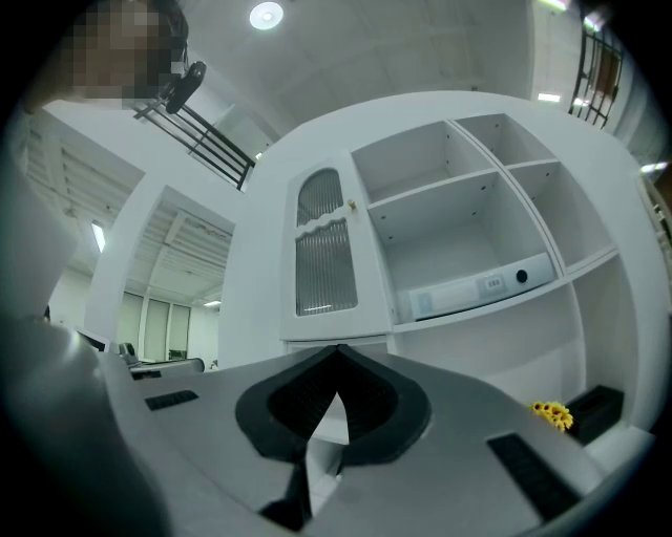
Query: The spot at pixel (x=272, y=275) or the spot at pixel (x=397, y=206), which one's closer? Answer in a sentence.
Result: Comparing how far the spot at pixel (x=397, y=206) and the spot at pixel (x=272, y=275) are from the camera, the nearer is the spot at pixel (x=397, y=206).
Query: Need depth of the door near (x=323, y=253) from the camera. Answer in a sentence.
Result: Looking through the camera, the door near (x=323, y=253) is about 43.0 centimetres away.
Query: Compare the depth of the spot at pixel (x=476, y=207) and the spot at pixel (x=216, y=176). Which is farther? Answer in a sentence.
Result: Seen from the camera, of the spot at pixel (x=476, y=207) and the spot at pixel (x=216, y=176) the further one is the spot at pixel (x=216, y=176).
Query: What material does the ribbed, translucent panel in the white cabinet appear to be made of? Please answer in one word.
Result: Glass
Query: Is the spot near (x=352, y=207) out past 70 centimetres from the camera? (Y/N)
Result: N.
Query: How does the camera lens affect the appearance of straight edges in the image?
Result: The wide-angle lens makes many straight edges appear curved.
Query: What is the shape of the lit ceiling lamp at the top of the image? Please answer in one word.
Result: Round
